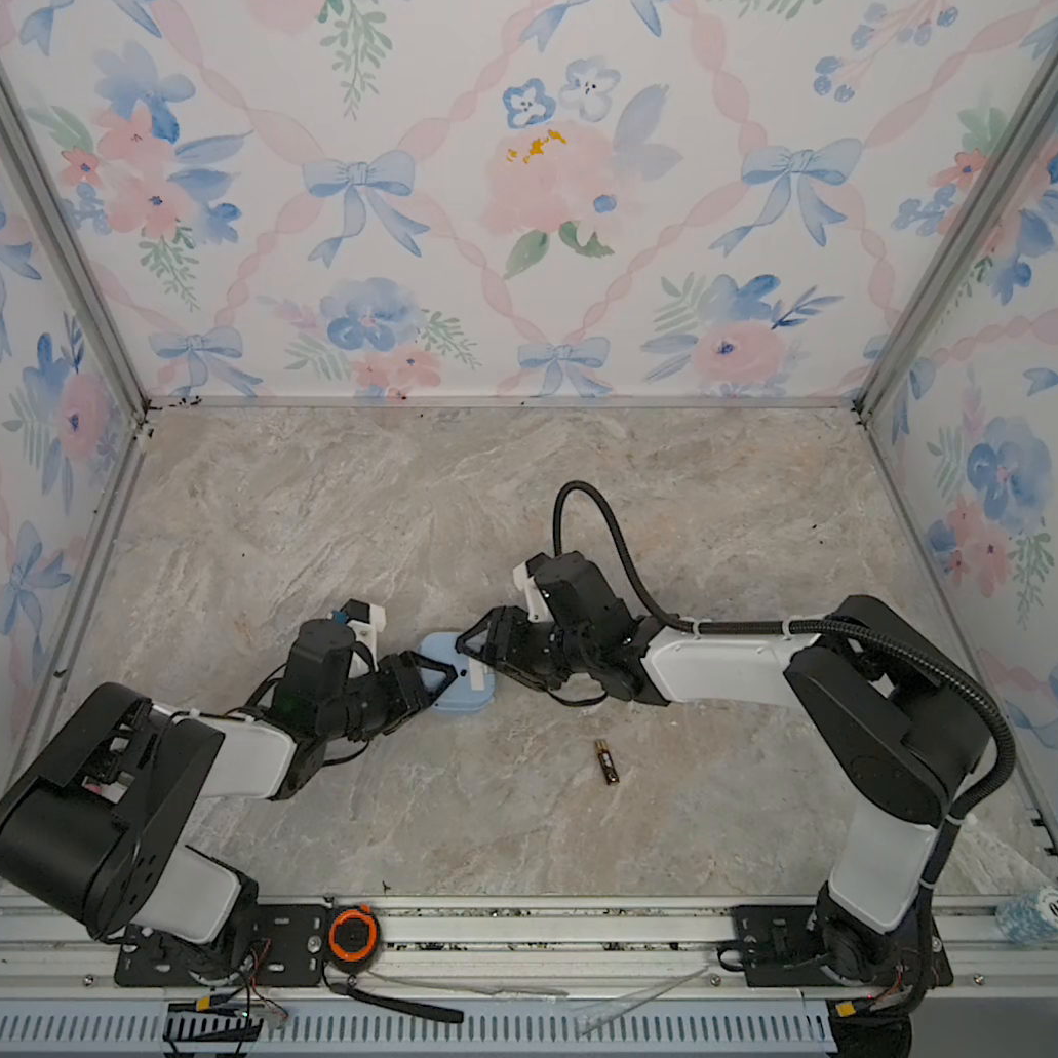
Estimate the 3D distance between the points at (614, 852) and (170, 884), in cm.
47.3
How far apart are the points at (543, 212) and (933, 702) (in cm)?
74.8
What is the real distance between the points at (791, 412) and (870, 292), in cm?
21.1
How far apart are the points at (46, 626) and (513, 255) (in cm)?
81.0
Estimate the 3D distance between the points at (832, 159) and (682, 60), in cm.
24.3
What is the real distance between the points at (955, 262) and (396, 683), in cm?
92.1
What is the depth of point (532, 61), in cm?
87.8
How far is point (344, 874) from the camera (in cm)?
80.4
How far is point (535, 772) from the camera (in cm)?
87.1
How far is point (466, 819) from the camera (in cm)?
84.0
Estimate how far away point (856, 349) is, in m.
1.209
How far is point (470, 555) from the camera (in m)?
1.055
